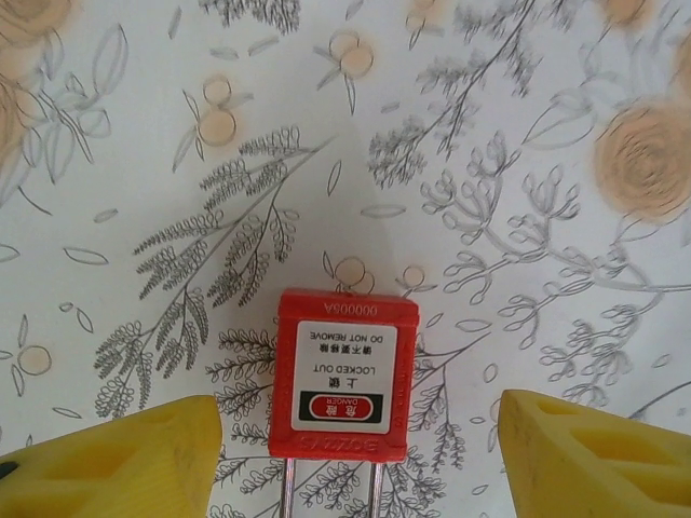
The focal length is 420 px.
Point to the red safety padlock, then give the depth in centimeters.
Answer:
[346, 372], 11.5 centimeters

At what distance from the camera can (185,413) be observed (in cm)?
8.0

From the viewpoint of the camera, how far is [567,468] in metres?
0.06

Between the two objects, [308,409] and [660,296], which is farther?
[660,296]

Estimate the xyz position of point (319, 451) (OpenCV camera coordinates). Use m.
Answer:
(-0.008, 0.053, 0.115)

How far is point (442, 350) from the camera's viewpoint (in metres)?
0.14

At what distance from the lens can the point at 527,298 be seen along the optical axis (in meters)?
0.14

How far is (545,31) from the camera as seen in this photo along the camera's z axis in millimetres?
136

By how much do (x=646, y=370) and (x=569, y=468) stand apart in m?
0.11

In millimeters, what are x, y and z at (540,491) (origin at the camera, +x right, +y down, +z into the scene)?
(34, 41, 74)

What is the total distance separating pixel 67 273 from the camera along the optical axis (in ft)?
0.41

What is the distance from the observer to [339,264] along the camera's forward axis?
133 millimetres

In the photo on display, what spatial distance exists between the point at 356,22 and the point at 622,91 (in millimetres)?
91

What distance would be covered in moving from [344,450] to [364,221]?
0.07 metres

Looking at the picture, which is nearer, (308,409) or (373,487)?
(308,409)

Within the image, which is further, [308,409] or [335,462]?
[335,462]

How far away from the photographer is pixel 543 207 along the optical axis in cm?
13.8

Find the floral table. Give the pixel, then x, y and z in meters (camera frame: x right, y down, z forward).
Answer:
(518, 162), at (0.056, -0.032, 0.137)

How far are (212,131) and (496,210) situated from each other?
9.3cm
